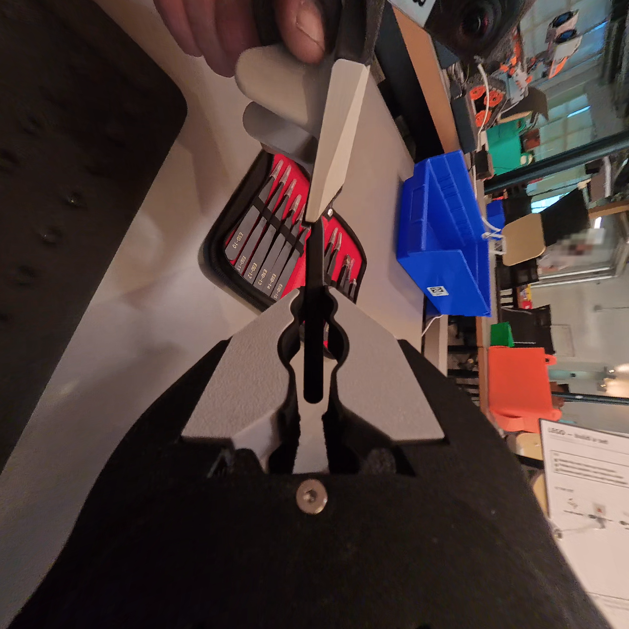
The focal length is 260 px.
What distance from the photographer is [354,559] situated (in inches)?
1.65

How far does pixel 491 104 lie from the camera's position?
63.5 centimetres

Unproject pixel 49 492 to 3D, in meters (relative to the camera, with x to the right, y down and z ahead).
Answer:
(-0.128, 0.086, 0.128)

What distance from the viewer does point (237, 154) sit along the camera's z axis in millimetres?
229

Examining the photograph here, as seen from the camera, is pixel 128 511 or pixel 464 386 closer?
pixel 128 511

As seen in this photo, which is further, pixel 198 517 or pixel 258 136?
pixel 258 136

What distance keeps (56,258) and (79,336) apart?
1.67 inches

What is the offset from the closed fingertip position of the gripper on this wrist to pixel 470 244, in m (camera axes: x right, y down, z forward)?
(0.395, -0.163, 0.516)

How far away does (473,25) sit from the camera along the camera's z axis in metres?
0.15

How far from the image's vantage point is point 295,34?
0.11 m

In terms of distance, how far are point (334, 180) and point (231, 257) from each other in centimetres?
11.1

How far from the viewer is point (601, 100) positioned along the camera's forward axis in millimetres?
4800

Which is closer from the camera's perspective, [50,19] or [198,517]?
[198,517]

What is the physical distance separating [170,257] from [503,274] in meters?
4.08

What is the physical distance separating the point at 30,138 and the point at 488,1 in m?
0.24

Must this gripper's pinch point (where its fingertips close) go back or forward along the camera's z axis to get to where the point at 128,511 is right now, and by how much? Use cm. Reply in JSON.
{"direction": "back", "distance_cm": 10.2}

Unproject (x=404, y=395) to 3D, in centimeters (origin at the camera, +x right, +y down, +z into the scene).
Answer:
(2.5, 2.3, 7.4)

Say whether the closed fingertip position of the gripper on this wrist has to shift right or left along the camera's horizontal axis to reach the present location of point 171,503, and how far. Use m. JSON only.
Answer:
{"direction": "left", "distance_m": 0.027}

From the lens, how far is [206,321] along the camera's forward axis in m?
0.20

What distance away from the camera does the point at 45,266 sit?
0.394 ft

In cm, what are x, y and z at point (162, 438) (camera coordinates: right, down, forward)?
(-3.6, 3.0, 6.3)

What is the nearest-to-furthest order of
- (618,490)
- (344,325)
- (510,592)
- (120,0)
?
(510,592) → (344,325) → (120,0) → (618,490)

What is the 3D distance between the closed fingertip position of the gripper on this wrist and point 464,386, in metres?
3.66

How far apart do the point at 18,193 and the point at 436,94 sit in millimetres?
595

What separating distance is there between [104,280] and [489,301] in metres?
0.68

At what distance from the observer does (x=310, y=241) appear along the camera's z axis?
13.3cm

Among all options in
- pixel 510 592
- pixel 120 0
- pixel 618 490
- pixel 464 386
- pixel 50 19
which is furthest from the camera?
pixel 464 386
